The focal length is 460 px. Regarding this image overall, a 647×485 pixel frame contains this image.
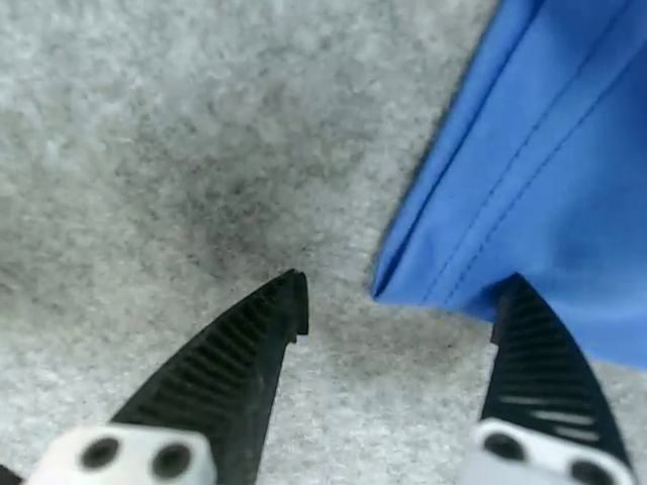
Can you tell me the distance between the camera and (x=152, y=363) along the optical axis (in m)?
0.146

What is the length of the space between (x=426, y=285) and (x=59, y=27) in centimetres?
9.6

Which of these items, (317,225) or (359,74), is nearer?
(359,74)

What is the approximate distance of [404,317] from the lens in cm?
12.3

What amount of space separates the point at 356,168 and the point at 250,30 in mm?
34

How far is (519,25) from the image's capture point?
7.9 cm

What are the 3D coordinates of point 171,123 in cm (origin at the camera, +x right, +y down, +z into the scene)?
(-3.1, -2.4, 9.8)

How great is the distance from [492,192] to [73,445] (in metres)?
0.090

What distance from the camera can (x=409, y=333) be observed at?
127 millimetres

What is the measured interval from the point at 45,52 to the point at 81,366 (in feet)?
0.333

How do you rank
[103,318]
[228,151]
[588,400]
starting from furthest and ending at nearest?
[103,318]
[228,151]
[588,400]

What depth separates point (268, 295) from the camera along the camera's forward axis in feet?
0.374

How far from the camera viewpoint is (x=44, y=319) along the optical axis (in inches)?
5.49

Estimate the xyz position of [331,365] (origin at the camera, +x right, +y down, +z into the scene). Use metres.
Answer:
(0.004, 0.039, 0.138)

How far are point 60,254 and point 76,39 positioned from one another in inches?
2.31

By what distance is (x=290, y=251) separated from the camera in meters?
0.114

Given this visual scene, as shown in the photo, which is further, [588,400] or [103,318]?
[103,318]

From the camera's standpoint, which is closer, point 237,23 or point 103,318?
point 237,23

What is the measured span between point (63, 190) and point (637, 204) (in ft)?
0.419

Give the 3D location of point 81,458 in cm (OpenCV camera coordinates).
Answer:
(-3.7, 3.5, 7.2)

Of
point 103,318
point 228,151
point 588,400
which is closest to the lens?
point 588,400

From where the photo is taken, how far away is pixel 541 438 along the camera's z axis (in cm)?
7.2

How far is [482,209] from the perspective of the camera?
0.327ft
